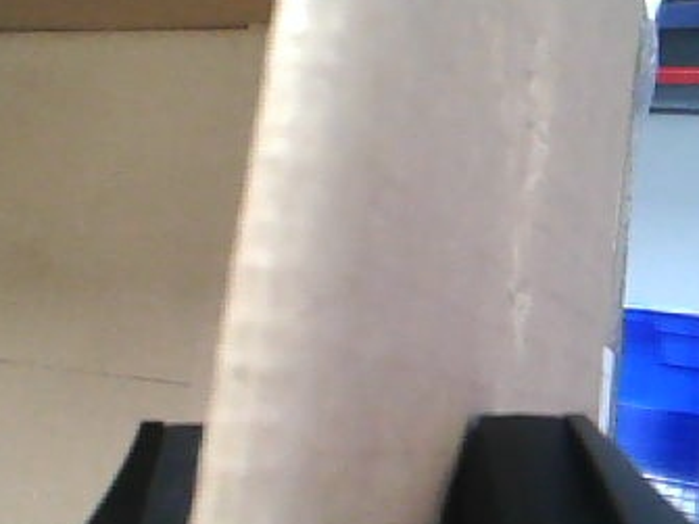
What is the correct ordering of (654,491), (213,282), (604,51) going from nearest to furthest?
1. (654,491)
2. (604,51)
3. (213,282)

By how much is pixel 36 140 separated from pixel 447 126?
0.317m

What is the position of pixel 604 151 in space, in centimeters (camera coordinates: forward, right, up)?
(18.4, 4.6, 2.0)

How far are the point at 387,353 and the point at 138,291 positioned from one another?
28.7 cm

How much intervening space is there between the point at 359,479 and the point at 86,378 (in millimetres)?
297

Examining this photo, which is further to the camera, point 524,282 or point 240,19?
point 240,19

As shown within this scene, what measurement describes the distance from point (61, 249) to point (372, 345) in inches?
12.12

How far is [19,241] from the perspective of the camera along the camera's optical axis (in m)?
0.374

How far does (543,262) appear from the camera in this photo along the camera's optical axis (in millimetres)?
142

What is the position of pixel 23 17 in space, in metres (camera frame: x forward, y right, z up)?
(0.384, -0.122, 0.092)

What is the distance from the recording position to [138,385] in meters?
0.356

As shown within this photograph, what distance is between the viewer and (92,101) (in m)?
0.380

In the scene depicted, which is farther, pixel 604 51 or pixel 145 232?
pixel 145 232

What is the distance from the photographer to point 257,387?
0.229 ft

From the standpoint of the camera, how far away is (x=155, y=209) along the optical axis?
36.3 cm

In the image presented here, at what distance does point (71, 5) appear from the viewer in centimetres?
36.3

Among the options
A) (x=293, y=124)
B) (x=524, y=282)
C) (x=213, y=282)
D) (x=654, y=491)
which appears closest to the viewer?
(x=293, y=124)

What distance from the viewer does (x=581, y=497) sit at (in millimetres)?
95

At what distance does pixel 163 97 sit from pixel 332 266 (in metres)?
0.310

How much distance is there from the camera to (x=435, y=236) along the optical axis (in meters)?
0.094

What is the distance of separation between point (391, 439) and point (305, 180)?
2.3 cm

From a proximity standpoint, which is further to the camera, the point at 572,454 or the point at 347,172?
the point at 572,454

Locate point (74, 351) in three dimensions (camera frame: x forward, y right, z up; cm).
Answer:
(36.2, -9.6, -3.1)
